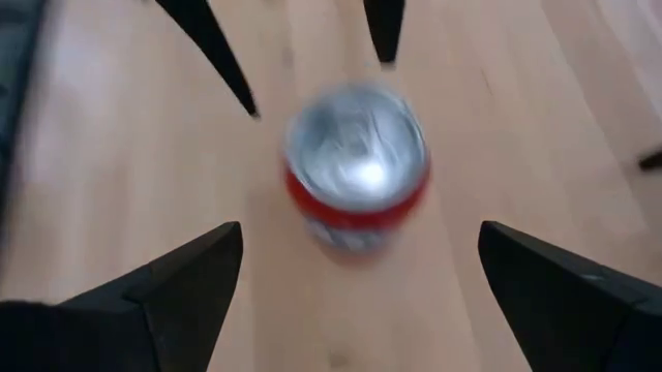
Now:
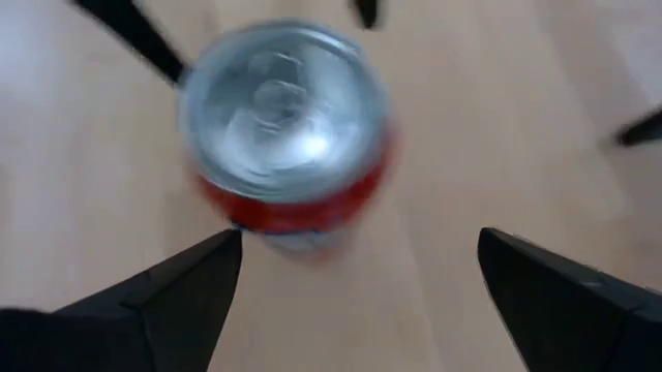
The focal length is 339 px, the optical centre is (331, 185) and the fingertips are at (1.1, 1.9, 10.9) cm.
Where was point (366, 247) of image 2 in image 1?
[411, 249]
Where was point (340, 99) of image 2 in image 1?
[395, 140]
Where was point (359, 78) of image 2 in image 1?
[409, 127]
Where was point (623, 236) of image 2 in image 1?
[640, 250]
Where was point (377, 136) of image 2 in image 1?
[418, 169]
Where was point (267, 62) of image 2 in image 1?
[346, 112]
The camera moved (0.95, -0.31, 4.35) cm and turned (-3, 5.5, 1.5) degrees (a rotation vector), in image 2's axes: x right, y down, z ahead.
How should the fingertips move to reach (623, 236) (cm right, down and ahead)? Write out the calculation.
Match in image 1: (640, 250)
Lens distortion: small
Corrected for the turn = (640, 250) rotated by (3, -5.5, -1.5) degrees = (584, 221)
Parallax in x = 584 - 623 = -39 px
Pixels from centre = 584 - 331 = 253 px
Depth = (focal length * move right - pixels from centre * move ahead) / parallax = (339 * 0.95 - 253 * 4.35) / (-39) = (322.05 - 1100.55) / (-39) = -778.5 / (-39) = 20.0 cm
Right of the camera: about 17.5 cm
Down from the camera: about 3.0 cm
Offset = (right, down, depth) - fingertips = (17.5, 3.0, 20.0) - (1.1, 1.9, 10.9) = (16.4, 1.1, 9.1) cm
Would the fingertips close on that exact spot? no
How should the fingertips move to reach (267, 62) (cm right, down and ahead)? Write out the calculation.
Match in image 1: (346, 112)
Lens distortion: small
Corrected for the turn = (346, 112) rotated by (3, -5.5, -1.5) degrees = (311, 93)
Parallax in x = 311 - 267 = 44 px
Pixels from centre = 311 - 331 = -20 px
Depth = (focal length * move right - pixels from centre * move ahead) / parallax = (339 * 0.95 - (-20) * 4.35) / 44 = (322.05 - (-87)) / 44 = 409.05 / 44 = 9.3 cm
Right of the camera = (x - centre x) * depth / focal length = (267 - 331) * 9.3 / 339 = -1.8 cm
Down from the camera = (y - centre y) * depth / focal length = (62 - 185) * 9.3 / 339 = -3.4 cm
Offset = (right, down, depth) - fingertips = (-1.8, -3.4, 9.3) - (1.1, 1.9, 10.9) = (-2.9, -5.3, -1.6) cm
Would the fingertips close on that exact spot? no
